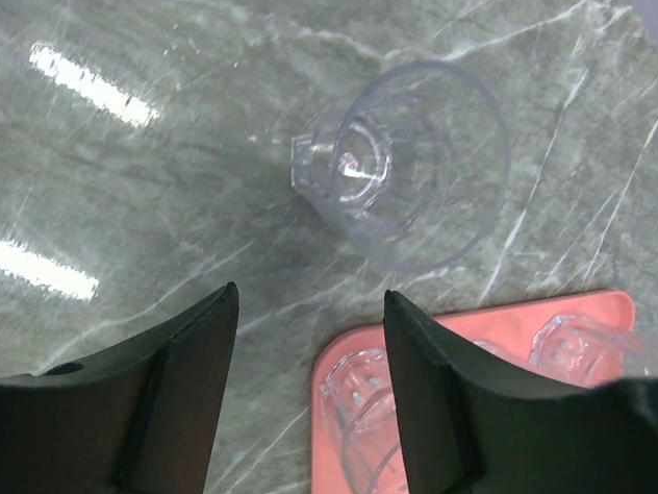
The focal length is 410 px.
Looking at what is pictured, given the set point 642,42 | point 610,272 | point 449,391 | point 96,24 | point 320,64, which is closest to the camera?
point 449,391

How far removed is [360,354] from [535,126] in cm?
20.3

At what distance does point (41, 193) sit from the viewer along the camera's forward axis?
0.19m

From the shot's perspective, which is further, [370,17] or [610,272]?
[610,272]

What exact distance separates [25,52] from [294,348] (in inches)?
8.07

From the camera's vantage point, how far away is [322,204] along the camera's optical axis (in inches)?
9.62

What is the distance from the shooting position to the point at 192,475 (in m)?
0.10

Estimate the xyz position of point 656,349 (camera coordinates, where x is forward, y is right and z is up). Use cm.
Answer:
(41.6, 33.6, -10.5)

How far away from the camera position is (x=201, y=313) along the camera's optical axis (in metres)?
0.11

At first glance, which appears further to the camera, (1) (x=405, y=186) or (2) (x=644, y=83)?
(2) (x=644, y=83)

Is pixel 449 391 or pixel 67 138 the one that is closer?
pixel 449 391

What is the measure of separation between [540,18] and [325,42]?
0.16 metres

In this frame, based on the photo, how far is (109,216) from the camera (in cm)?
20.4

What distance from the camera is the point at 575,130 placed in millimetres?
305

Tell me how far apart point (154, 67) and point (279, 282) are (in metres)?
0.13

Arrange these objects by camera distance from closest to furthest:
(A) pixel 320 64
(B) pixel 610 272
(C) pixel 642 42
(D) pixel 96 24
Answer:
(D) pixel 96 24 < (A) pixel 320 64 < (C) pixel 642 42 < (B) pixel 610 272

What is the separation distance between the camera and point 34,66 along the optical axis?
17.9cm

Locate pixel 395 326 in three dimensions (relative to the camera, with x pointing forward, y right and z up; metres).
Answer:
(0.124, 0.020, -0.024)

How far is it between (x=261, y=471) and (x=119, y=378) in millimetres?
244

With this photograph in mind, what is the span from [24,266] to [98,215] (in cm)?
4.2

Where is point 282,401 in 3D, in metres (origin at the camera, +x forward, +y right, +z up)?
(0.267, -0.030, -0.102)

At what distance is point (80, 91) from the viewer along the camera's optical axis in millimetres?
187

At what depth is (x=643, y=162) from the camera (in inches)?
13.45
